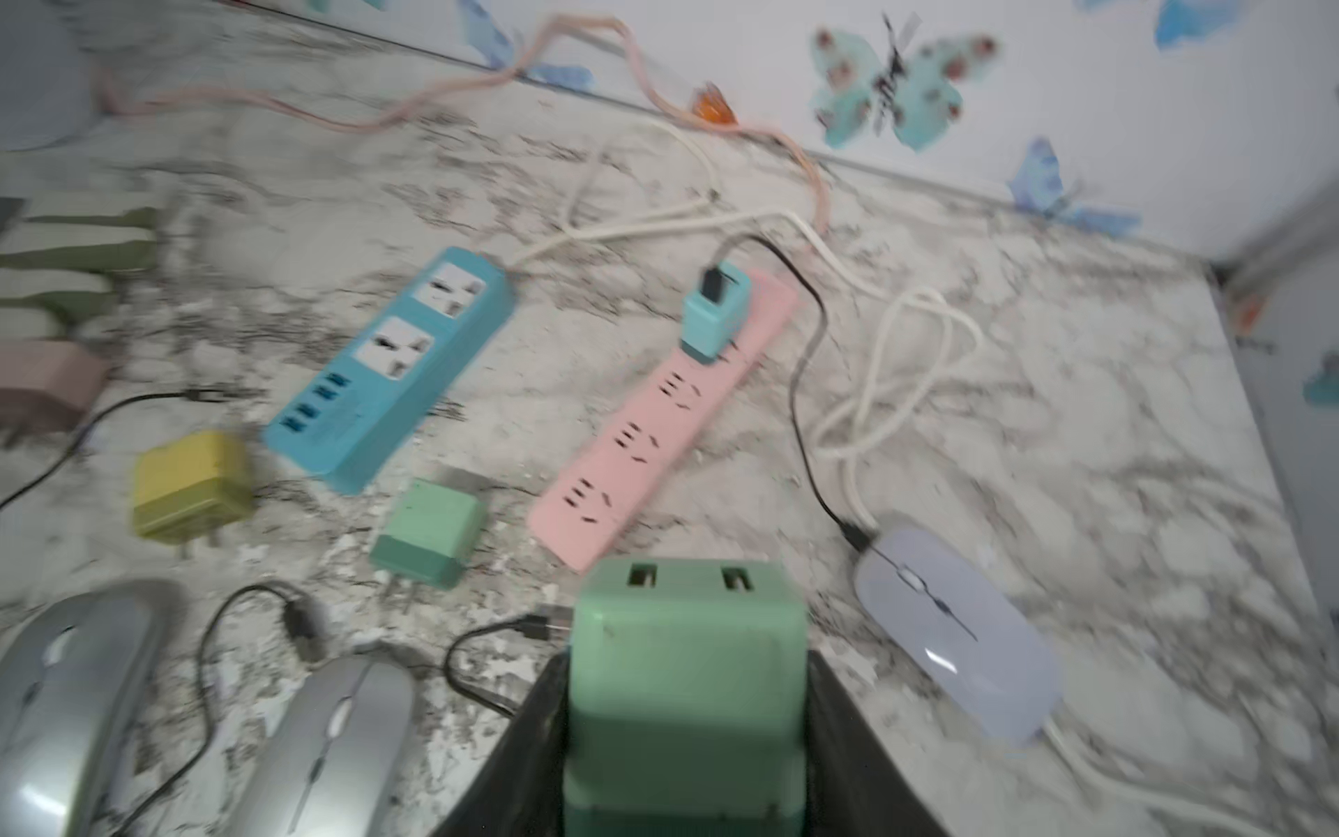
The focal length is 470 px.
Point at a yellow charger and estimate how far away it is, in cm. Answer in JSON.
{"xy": [192, 478], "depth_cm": 24.3}
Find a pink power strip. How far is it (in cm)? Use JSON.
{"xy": [602, 489], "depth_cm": 25.8}
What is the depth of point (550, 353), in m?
0.32
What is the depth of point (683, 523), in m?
0.28
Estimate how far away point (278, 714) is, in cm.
22.5
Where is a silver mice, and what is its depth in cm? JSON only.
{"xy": [927, 597], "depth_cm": 25.2}
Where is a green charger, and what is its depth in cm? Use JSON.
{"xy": [690, 635], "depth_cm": 7.5}
